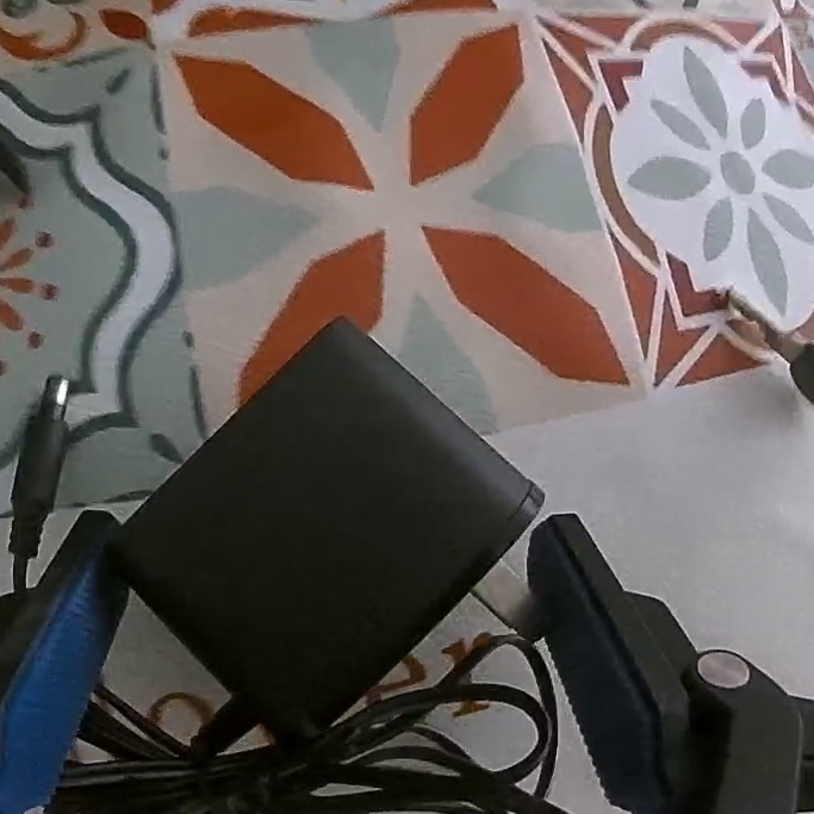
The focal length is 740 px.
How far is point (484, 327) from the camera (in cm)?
14.9
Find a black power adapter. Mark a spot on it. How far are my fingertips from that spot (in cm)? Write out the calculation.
Where the fingertips would meet: pixel (326, 531), depth ≈ 13.1 cm
Black power adapter: pixel (339, 516), depth ≈ 9.7 cm
Forward = object depth − fingertip depth = 9.7 − 13.1 = -3.4 cm
Right of the fingertips ≈ 0.2 cm
Down from the fingertips ≈ -1.1 cm
Straight-line distance = √(forward² + right² + down²) = √((-3.4)² + 0.2² + (-1.1)²) = 3.6 cm
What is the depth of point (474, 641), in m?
0.14
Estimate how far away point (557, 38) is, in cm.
16.8
